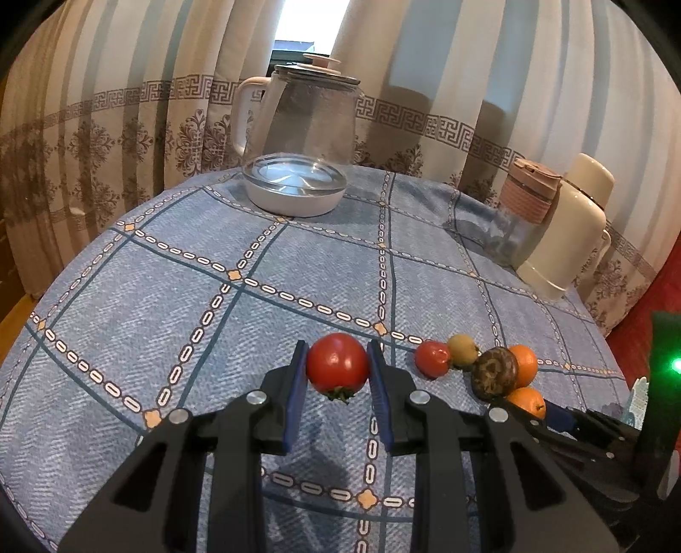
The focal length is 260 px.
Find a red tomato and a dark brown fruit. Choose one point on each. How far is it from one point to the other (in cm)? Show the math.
Red tomato: pixel (336, 360), depth ~ 10.6 cm
Dark brown fruit: pixel (495, 369), depth ~ 16.6 cm
Difference in the image plane ~ 12.6 cm
Depth difference = 16.6 - 10.6 = 6.0 cm
Straight-line distance = sqrt(difference in the image plane**2 + depth difference**2) = sqrt(12.6**2 + 6.0**2) = 14.0 cm
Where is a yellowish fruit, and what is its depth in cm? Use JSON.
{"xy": [462, 346], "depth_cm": 18.7}
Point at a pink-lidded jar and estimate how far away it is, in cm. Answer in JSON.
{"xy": [528, 191], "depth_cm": 28.5}
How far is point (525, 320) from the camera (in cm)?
25.8
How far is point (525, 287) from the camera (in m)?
0.328
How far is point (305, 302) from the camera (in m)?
0.208
